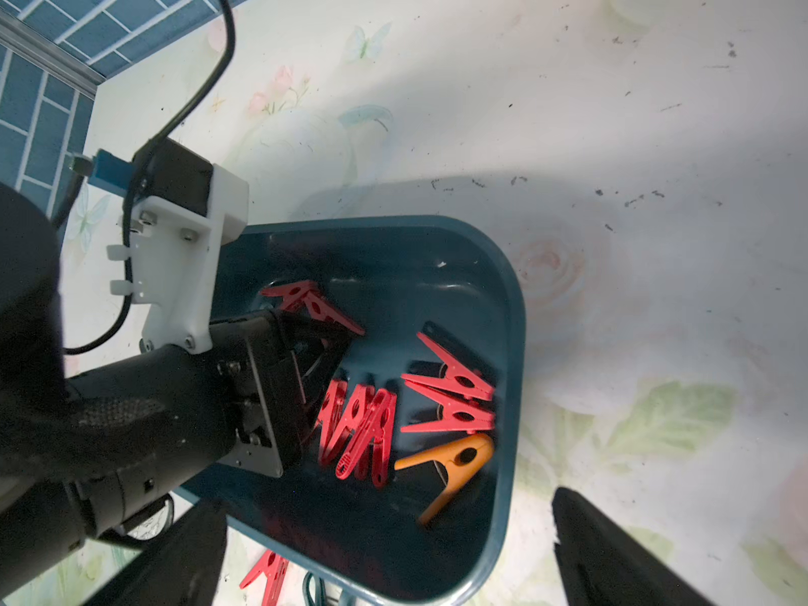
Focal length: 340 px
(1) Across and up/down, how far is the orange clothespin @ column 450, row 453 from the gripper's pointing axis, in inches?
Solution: It's 1.6 inches right and 2.6 inches down in the gripper's frame.
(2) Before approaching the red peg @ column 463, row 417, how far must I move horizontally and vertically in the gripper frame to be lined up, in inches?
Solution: To line the gripper up with the red peg @ column 463, row 417 in its own frame, it should move 1.9 inches right and 2.1 inches down.
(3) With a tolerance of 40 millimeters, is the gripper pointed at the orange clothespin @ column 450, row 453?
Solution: no
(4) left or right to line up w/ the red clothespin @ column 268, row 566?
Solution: Hmm, left.
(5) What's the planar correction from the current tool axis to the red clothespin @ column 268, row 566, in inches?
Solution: The sideways and vertical offset from the gripper's axis to the red clothespin @ column 268, row 566 is 3.1 inches left and 6.6 inches down.
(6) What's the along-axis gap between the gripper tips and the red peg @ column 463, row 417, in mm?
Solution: It's 92 millimeters.
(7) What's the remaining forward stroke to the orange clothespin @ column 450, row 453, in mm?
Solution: It's 79 millimeters.
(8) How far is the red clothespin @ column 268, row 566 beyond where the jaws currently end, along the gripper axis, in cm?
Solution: The red clothespin @ column 268, row 566 is 7.8 centimeters ahead.
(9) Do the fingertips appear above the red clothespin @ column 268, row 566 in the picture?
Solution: Yes.
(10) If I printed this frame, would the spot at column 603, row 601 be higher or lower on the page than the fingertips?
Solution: The spot at column 603, row 601 is lower in the frame.
